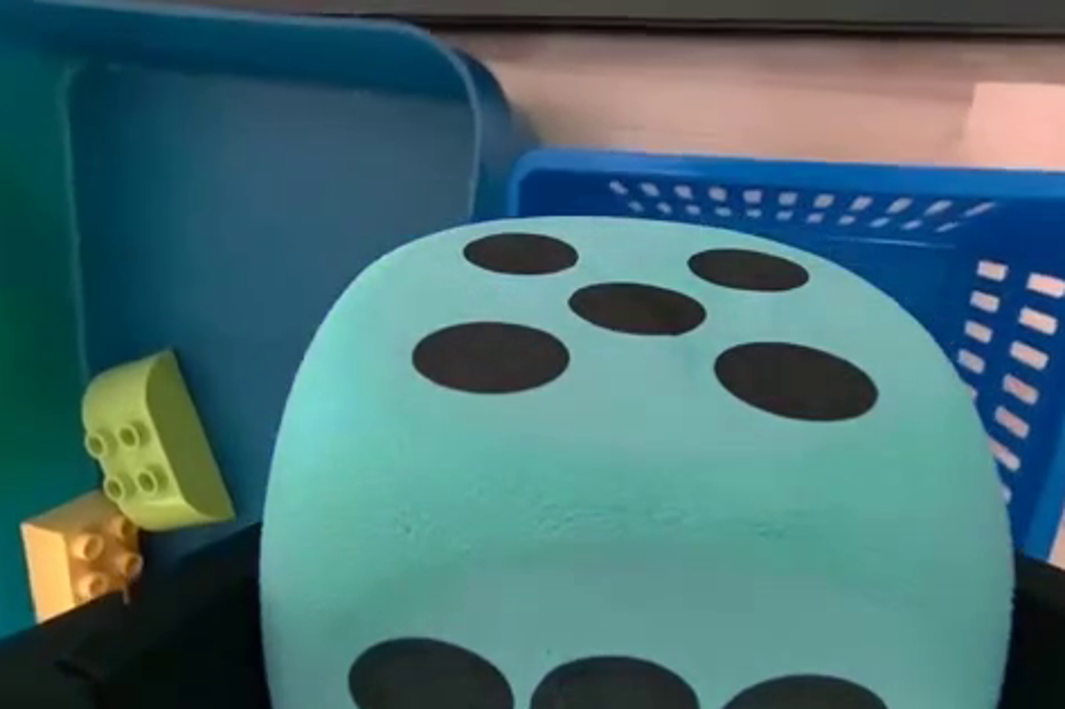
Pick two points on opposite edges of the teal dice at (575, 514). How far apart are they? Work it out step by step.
Physical size ~ 7.7 cm
Endpoints: (266, 514), (1005, 514)
Size in pixels = 1005 - 266 = 739 px
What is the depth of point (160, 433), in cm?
24.5
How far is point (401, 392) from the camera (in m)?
0.077
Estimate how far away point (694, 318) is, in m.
0.091
